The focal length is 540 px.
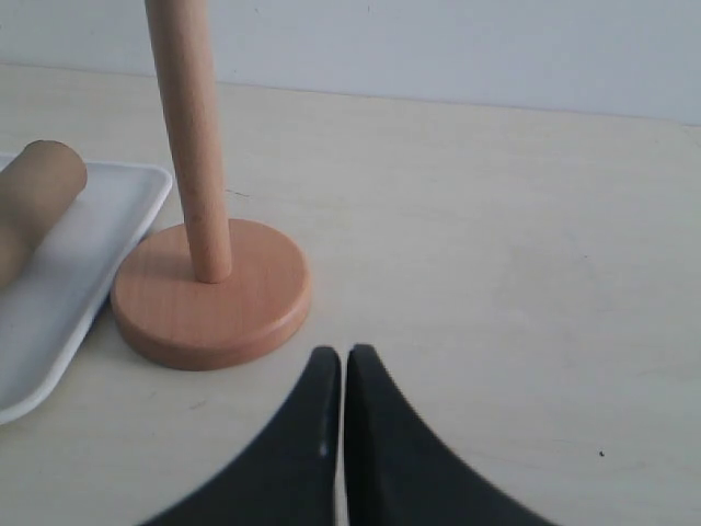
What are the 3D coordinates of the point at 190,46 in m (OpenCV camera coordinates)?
(-0.072, -0.088, 0.246)

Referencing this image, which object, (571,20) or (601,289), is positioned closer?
(601,289)

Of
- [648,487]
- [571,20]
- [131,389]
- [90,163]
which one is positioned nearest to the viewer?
[648,487]

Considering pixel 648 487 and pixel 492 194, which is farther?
pixel 492 194

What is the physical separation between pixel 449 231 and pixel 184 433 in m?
0.25

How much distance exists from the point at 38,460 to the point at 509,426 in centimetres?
24.6

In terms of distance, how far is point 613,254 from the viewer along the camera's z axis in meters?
0.43

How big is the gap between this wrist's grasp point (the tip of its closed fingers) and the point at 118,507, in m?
0.20

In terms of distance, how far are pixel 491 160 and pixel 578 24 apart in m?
0.18

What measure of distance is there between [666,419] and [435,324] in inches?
5.52

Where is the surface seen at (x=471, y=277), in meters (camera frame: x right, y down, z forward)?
(0.090, 0.027, 0.398)

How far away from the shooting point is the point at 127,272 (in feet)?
1.16

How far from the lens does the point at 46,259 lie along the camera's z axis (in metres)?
0.39

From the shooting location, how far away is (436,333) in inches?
13.89

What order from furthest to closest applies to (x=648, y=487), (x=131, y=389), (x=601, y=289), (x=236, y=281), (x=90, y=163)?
(x=90, y=163), (x=601, y=289), (x=236, y=281), (x=131, y=389), (x=648, y=487)

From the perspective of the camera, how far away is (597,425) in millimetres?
304

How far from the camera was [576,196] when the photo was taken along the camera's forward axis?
1.622 ft

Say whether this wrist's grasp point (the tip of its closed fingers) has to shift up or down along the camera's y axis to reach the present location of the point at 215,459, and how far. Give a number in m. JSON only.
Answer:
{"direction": "down", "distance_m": 0.080}

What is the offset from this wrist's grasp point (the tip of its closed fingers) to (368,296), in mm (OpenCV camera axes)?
(14, 7, 257)

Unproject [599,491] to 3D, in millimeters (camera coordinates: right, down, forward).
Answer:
(126, 126, 274)

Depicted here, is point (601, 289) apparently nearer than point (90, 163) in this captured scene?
Yes

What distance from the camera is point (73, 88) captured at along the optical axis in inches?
24.52

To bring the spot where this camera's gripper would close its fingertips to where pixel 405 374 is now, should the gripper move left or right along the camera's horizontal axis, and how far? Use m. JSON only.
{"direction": "right", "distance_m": 0.035}

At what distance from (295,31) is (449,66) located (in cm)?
17.9

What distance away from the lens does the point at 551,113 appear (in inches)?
25.03

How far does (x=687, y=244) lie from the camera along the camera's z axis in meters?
0.44

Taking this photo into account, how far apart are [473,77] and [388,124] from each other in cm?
12.1
